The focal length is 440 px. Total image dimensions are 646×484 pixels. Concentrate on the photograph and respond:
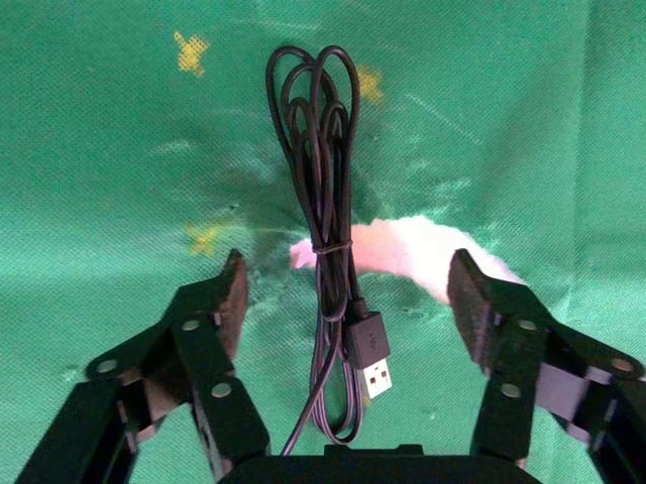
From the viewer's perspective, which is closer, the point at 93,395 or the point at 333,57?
the point at 93,395

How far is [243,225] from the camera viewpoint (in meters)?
0.169

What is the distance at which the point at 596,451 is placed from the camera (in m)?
0.099

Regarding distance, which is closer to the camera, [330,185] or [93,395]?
[93,395]

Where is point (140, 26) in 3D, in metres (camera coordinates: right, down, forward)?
(-0.064, -0.076, 0.154)

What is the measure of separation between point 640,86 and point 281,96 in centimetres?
15.7

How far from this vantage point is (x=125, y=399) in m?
0.093

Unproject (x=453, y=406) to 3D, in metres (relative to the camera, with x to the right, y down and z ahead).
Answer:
(0.058, 0.074, 0.196)

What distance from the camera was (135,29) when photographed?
0.504 feet

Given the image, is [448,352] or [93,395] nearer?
[93,395]

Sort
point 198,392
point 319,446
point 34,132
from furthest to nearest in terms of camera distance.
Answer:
1. point 319,446
2. point 34,132
3. point 198,392

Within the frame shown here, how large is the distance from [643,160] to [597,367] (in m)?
0.145

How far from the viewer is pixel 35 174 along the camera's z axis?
15.4cm

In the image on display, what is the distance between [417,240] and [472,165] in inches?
1.52

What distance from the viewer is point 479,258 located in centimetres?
18.9

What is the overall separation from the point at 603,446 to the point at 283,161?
0.130 meters

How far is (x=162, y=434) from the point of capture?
0.570ft

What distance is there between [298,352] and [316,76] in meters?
0.107

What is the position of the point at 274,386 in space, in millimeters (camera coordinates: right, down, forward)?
(-20, 59, 180)

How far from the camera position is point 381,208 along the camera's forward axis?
0.178 metres

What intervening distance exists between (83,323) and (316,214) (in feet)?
0.317

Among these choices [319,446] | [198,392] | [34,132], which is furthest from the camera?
[319,446]

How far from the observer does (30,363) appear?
6.34 inches
